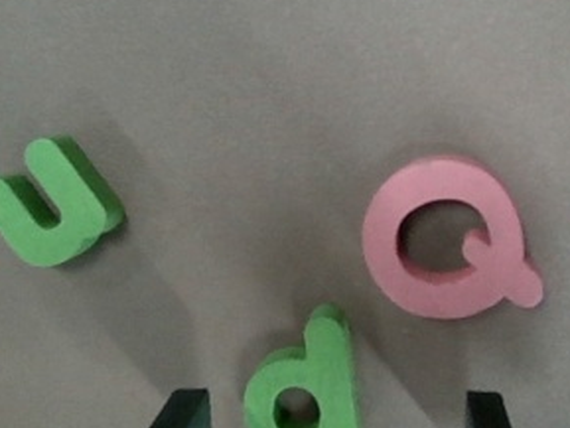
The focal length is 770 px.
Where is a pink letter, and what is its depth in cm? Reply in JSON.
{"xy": [498, 273], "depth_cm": 15.3}
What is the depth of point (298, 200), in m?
0.164
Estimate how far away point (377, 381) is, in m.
0.168
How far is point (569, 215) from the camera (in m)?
0.158
